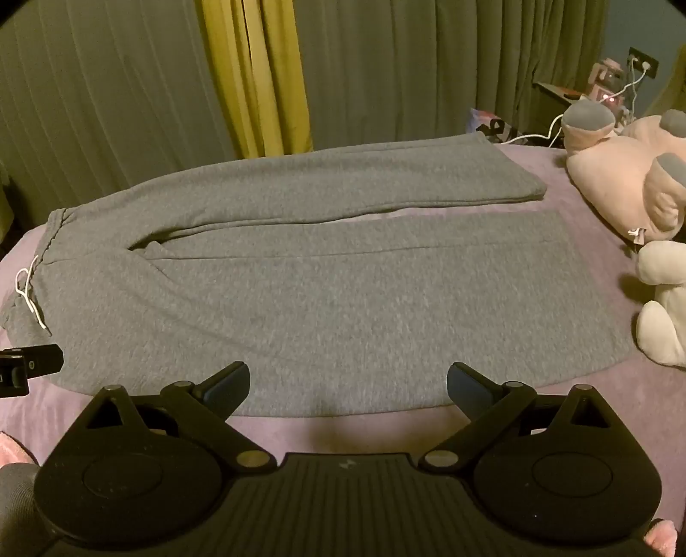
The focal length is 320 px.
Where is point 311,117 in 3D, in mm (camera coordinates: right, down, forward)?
(-148, -740, 1197)

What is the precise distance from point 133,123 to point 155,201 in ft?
3.029

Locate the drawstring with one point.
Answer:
(22, 290)

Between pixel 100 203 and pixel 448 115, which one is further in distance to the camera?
pixel 448 115

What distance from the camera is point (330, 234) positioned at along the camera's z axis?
1.342ft

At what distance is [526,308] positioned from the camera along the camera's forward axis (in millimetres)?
329

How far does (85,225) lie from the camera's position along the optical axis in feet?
1.600

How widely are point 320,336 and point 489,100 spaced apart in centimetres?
147.9

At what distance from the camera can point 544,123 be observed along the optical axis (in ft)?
3.997

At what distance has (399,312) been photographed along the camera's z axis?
34.5cm

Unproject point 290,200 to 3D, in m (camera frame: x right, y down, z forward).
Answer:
(-0.080, -0.130, 0.435)

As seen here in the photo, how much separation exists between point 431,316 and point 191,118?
1.243m

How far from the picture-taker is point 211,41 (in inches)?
32.82

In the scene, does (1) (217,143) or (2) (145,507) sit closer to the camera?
(2) (145,507)

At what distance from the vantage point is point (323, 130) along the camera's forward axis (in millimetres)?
1260

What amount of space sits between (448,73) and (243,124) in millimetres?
903

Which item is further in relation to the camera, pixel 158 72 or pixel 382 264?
pixel 158 72

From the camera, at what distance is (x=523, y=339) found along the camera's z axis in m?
0.306
